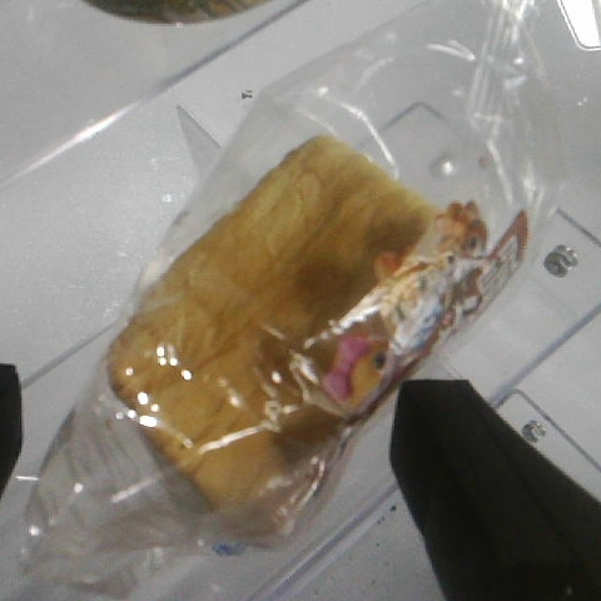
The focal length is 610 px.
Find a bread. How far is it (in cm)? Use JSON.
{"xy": [199, 357], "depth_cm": 11.7}
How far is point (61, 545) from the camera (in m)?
0.253
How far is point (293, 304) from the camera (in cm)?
12.1
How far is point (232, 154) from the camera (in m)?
0.352
